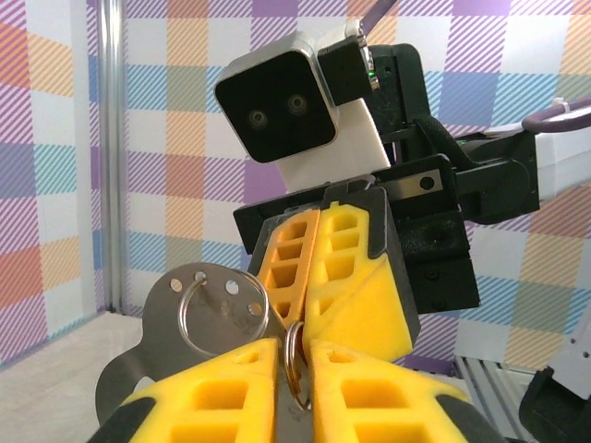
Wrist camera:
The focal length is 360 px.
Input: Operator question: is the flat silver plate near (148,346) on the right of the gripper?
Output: nope
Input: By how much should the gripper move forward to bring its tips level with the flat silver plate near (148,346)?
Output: 0.014 m
